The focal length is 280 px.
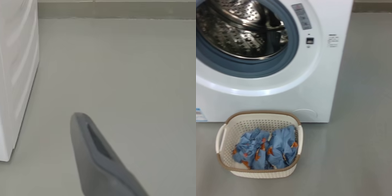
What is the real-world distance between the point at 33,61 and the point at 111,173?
0.721 metres

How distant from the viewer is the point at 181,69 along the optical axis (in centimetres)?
92.9

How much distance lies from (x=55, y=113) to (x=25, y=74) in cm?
13.1

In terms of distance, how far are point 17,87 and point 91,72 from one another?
328 millimetres

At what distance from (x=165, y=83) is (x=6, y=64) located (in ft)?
1.658

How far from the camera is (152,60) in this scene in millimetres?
956

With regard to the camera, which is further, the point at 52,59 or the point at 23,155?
the point at 52,59

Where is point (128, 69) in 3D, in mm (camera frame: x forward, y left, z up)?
(914, -87, 88)

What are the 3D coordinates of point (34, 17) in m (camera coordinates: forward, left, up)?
(0.728, 0.162, 0.213)

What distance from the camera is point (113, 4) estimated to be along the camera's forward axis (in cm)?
113.2

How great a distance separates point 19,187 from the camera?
0.568 meters

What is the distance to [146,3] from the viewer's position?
1139 millimetres

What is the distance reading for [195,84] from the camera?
2.886 feet

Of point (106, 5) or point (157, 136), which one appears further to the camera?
point (106, 5)

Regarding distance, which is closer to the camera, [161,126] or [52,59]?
[161,126]

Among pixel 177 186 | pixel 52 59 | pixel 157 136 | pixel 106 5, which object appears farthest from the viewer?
pixel 106 5

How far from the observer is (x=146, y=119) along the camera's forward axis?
29.72 inches

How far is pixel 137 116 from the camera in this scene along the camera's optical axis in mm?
762

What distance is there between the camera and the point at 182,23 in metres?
1.165

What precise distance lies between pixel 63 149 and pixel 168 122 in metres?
0.262

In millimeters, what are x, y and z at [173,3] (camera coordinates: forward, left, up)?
(1145, -268, 351)

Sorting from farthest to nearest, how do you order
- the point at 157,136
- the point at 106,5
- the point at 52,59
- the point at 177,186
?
the point at 106,5 → the point at 52,59 → the point at 157,136 → the point at 177,186

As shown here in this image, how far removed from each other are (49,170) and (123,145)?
0.574 feet
